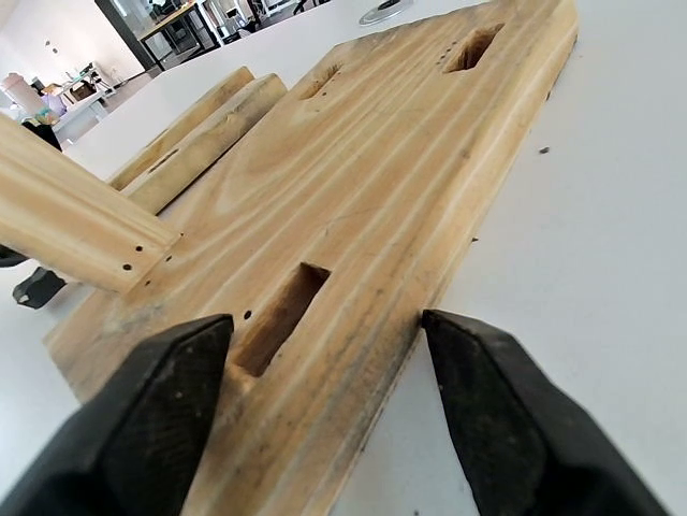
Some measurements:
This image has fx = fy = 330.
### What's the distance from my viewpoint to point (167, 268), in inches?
6.7 inches.

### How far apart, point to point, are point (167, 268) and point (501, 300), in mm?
Around 156 millimeters, point to point.

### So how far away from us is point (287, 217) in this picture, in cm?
Maybe 14.1 centimeters.

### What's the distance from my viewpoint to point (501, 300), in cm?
10.3 centimeters from the camera.

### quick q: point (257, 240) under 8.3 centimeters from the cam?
no

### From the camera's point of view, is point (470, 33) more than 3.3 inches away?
yes

